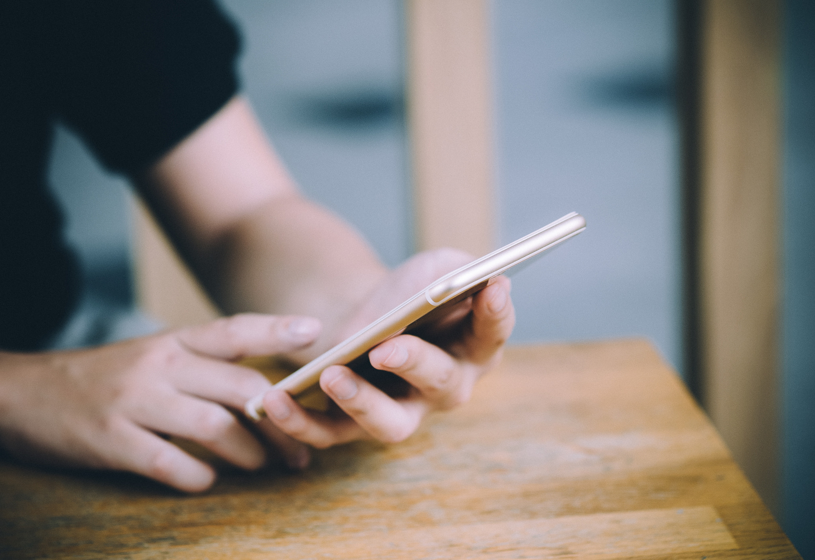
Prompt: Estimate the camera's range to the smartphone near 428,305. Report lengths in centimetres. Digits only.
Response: 24.4

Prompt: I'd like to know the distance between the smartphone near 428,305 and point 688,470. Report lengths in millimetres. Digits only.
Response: 194

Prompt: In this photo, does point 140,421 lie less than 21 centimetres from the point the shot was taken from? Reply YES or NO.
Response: NO

